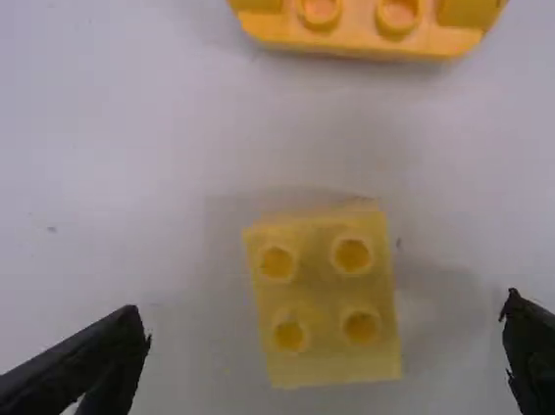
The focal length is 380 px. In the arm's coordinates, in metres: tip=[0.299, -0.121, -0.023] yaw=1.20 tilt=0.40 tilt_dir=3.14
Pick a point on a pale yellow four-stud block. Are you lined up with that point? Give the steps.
Pale yellow four-stud block: pixel (323, 288)
Where the gripper would land: (324, 322)
Error right in the picture: about 0.002 m
Error up in the picture: about 0.012 m
Picture right, in the arm's axes = (cos(yaw), sin(yaw)) = (cos(1.20), sin(1.20)) = (0.362, 0.932)
Picture up, in the arm's axes = (-sin(yaw), cos(yaw)) = (-0.932, 0.362)
Move = error right * picture right + error up * picture up = 0.002 * (0.362, 0.932) + 0.012 * (-0.932, 0.362) = (-0.010, 0.006) m
Target = tip + move = (0.299, -0.121) + (-0.010, 0.006) = (0.289, -0.115) m
Distance to move = sqrt((-0.010)^2 + 0.006^2) = 0.012 m
Lined up (within 0.02 m)? 0.012 < 0.02, so yes
